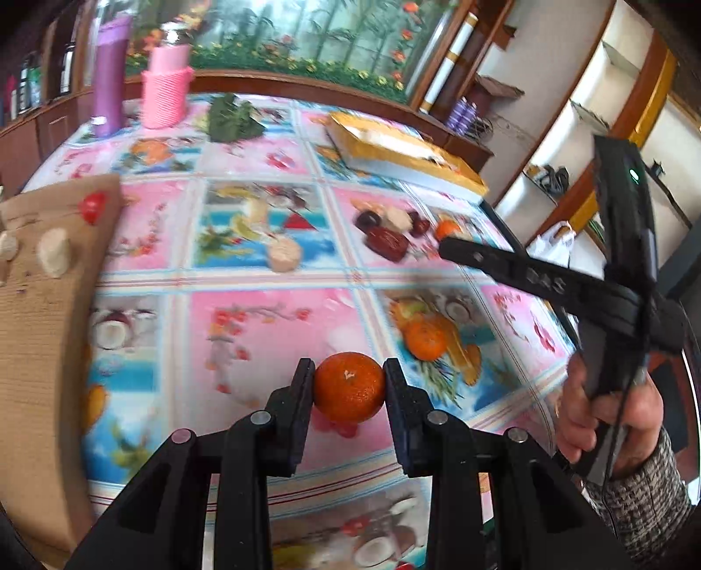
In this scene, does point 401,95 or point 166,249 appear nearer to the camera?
point 166,249

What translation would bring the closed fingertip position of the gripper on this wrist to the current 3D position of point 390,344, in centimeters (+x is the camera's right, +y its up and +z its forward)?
(3.1, -0.2, 6.9)

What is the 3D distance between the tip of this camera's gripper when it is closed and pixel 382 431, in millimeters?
60

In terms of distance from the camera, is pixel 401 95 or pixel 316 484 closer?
pixel 316 484

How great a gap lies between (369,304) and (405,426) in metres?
0.148

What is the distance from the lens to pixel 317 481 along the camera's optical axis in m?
0.123

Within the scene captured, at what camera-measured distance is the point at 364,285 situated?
0.751 feet

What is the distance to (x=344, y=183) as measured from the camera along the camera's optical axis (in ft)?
1.077

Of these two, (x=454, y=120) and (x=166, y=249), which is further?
(x=454, y=120)

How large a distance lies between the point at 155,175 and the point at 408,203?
330mm

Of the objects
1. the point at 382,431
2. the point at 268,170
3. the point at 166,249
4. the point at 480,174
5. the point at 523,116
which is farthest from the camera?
the point at 480,174

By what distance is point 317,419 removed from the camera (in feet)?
0.482

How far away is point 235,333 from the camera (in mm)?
162

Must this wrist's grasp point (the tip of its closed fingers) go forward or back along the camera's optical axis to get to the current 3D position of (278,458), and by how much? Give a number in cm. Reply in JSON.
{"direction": "back", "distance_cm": 6.8}

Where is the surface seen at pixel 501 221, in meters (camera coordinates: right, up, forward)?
(0.297, 0.143, 0.450)

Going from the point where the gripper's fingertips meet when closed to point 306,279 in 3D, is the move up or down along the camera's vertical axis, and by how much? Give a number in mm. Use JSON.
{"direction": "up", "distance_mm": 47}

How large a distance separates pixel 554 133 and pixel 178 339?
62.03 inches

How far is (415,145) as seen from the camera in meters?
0.527

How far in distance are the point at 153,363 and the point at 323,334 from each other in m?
0.117

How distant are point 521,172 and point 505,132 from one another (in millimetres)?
523

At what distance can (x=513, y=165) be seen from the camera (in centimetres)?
130.8

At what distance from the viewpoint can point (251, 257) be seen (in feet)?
0.674

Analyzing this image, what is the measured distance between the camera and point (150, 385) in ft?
0.393

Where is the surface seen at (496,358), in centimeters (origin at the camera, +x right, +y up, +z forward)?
(14.3, -6.1, 23.0)

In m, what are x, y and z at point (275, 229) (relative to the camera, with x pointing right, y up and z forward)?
(-0.067, 0.060, 0.234)

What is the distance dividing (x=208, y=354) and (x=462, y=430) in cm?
14.4

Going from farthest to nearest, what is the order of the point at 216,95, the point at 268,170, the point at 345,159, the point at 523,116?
the point at 523,116 > the point at 216,95 > the point at 345,159 > the point at 268,170
